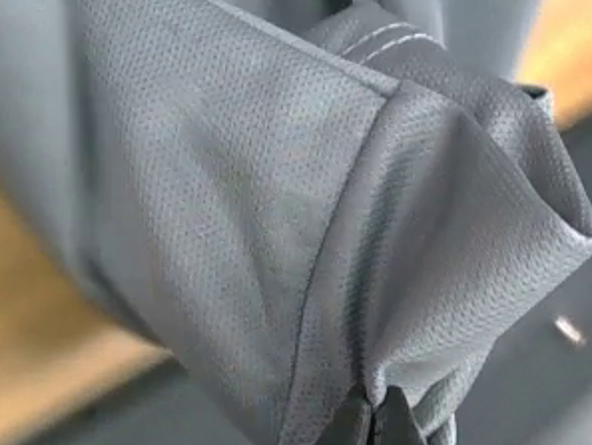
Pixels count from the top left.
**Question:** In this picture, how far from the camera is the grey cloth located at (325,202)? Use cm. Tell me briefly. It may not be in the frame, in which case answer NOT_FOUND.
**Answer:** Depth: 17.1 centimetres.

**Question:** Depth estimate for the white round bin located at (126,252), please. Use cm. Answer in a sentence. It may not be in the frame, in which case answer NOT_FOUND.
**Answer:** NOT_FOUND

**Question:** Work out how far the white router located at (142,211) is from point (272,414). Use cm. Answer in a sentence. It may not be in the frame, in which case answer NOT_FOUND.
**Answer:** NOT_FOUND

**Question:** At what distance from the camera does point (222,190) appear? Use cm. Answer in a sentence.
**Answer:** Point (222,190) sits about 17.8 centimetres away.

